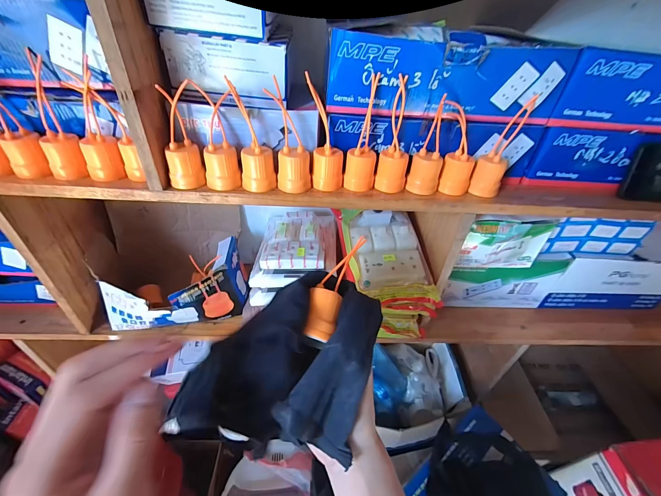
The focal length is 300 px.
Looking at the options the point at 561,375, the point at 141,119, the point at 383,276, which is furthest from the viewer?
the point at 561,375

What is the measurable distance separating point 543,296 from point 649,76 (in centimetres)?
41.9

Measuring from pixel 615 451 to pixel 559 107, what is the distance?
584 mm

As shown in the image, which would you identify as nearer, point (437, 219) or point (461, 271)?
point (437, 219)

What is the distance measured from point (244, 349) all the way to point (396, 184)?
0.277 m

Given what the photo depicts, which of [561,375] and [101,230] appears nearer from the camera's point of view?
[101,230]

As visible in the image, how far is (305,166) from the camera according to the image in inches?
14.52

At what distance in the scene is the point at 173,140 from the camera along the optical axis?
348 millimetres

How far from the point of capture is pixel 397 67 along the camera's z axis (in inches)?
12.98

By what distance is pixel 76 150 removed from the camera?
358mm

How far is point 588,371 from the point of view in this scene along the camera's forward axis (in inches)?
32.20

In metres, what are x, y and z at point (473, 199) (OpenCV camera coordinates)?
(0.199, -0.068, 0.411)

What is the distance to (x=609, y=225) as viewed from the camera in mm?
532

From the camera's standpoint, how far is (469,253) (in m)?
0.491

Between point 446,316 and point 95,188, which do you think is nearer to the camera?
point 95,188

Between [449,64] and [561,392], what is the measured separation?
39.13 inches

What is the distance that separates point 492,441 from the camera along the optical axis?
0.584 metres

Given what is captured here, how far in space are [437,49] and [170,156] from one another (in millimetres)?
324

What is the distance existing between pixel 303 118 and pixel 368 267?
241 mm

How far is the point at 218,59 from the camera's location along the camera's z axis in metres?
0.341

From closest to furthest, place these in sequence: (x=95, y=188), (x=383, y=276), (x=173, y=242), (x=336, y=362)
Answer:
1. (x=336, y=362)
2. (x=95, y=188)
3. (x=383, y=276)
4. (x=173, y=242)

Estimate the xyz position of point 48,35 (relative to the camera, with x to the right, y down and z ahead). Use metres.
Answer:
(-0.292, -0.220, 0.306)

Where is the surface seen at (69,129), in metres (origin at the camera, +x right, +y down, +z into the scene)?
(-0.325, -0.148, 0.367)
